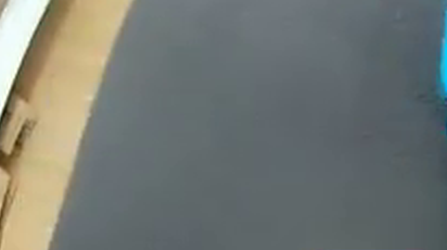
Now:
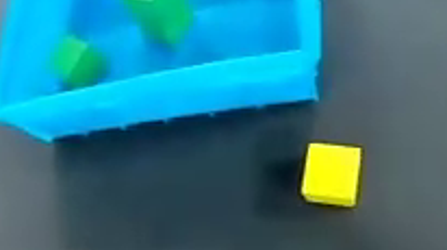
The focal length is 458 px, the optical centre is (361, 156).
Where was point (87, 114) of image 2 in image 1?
out of view
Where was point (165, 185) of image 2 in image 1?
out of view
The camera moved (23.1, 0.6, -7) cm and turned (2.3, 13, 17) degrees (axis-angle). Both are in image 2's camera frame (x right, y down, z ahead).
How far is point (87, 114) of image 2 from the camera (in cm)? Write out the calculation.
In image 1: out of view, so can't triangulate
Depth ≈ 26.0 cm
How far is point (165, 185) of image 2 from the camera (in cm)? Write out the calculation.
In image 1: out of view, so can't triangulate
Depth ≈ 29.1 cm
